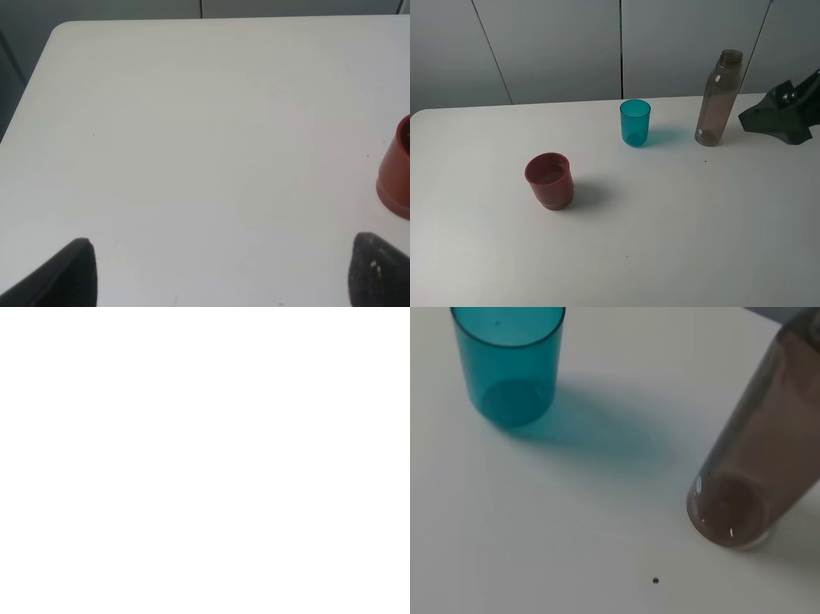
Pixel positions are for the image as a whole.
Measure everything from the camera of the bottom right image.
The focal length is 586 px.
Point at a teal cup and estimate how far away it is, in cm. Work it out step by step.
Pixel: (509, 360)
Opposite edges: (463, 368), (557, 368)
Apparent size = 557 - 463 = 94 px
Real size ≈ 6.3 cm
Distance = focal length · real size / apparent size = 586 · 6.3 / 94 = 39.3 cm
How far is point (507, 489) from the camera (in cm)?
42.5
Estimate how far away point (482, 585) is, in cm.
39.4
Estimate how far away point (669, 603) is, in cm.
40.4
